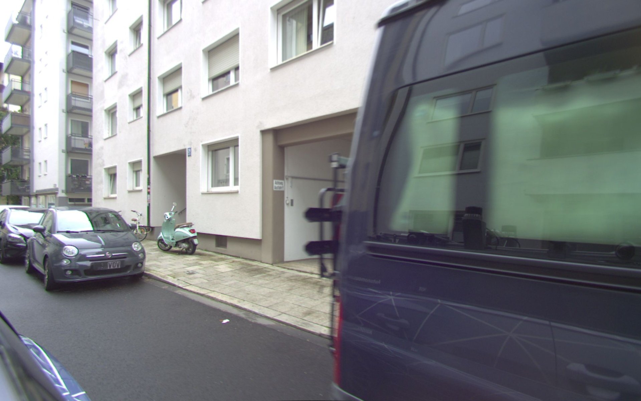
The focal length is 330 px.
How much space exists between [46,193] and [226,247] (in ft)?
76.8

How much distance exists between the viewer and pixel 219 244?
9689mm

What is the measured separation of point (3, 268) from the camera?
8.17m

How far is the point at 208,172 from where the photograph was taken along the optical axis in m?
10.2

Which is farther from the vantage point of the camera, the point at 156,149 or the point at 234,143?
the point at 156,149

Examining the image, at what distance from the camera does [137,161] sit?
13.6 meters

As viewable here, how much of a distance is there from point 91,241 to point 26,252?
284cm

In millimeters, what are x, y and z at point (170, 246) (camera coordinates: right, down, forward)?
(-4201, 1320, 9615)

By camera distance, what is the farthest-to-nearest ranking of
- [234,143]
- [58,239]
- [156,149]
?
[156,149], [234,143], [58,239]

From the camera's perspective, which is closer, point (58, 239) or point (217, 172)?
point (58, 239)

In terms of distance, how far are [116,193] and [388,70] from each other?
18.8 meters

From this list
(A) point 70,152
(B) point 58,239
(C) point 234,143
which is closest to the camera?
(B) point 58,239

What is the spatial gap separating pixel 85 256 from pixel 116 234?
875 millimetres

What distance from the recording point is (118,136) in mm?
15097

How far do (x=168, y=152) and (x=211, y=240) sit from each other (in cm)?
391

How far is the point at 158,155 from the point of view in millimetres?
12199

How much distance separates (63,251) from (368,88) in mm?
6680

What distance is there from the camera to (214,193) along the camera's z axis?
31.1 feet

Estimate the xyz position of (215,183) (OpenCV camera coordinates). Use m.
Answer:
(-3.14, -0.46, 10.40)

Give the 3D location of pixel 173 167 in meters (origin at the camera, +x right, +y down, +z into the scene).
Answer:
(-5.58, -1.20, 13.07)

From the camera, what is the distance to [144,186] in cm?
1308

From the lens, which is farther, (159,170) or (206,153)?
(159,170)

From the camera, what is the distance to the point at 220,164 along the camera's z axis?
34.2ft
